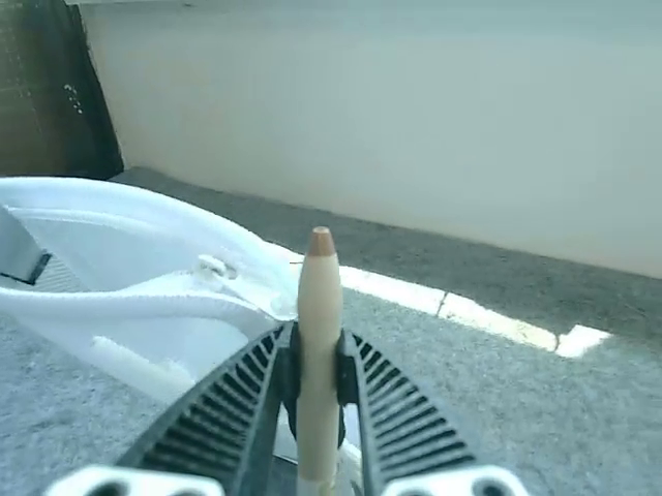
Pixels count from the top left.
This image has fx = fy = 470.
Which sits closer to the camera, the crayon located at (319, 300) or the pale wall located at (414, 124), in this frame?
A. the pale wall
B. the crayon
B.
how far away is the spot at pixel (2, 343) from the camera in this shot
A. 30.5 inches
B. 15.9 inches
B.
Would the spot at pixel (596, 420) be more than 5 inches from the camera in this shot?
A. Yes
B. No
A.
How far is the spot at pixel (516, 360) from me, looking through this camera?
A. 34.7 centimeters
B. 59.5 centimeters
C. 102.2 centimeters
A.
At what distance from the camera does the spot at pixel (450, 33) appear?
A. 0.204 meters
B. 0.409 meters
B.
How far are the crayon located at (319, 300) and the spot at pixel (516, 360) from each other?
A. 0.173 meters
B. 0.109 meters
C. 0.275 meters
C.
